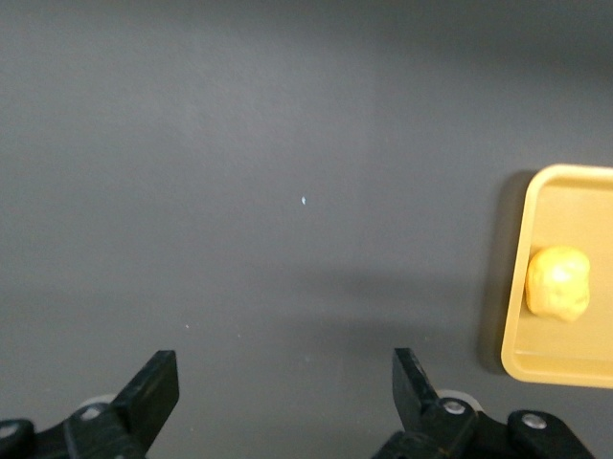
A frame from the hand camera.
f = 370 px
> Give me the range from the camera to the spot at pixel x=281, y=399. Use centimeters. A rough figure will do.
49 cm
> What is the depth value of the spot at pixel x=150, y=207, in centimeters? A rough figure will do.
46 cm
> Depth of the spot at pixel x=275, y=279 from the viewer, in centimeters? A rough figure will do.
47 cm
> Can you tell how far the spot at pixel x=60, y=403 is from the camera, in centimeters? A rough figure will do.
49 cm
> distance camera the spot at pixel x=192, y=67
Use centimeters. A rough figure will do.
43 cm
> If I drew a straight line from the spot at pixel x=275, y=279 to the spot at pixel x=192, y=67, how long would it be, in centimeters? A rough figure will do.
27 cm
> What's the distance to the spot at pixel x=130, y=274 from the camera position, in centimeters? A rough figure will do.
47 cm
